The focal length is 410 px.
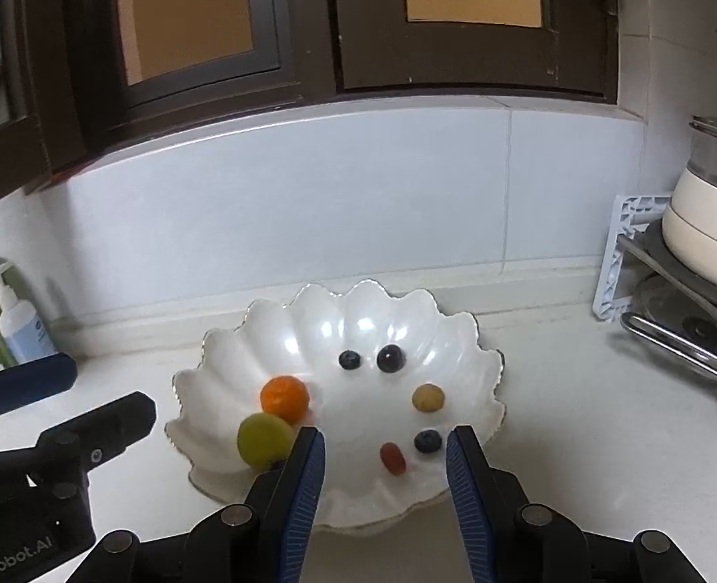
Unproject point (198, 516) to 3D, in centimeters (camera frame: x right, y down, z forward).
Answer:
(-13.9, 18.6, 29.1)

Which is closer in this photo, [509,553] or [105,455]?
[509,553]

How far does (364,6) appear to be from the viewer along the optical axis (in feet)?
1.24

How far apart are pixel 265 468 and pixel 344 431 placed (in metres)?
0.08

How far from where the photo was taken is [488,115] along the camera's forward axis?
385mm

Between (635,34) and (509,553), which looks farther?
(635,34)

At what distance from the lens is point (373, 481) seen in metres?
0.30

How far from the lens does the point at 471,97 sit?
418 mm

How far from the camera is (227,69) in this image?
47.6 cm

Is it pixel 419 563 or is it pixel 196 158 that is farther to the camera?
pixel 196 158

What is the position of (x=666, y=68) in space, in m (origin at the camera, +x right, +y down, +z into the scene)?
(0.358, -0.280, 0.334)

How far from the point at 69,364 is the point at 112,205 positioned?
320mm

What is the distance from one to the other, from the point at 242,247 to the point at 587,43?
49.6 cm

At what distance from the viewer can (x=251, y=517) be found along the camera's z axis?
0.07 m

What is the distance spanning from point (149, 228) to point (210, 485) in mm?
309

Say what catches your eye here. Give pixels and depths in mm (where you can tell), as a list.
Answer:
- round orange citrus fruit (284, 397): 354 mm
- white scalloped glass dish (449, 335)
- white countertop (611, 434): 310 mm
- small red oval fruit (393, 459): 305 mm
- smooth yellow-green round fruit (263, 438): 303 mm
- small tan round fruit (428, 399): 349 mm

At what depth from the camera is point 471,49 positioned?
40.5 centimetres

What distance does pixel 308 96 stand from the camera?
434mm
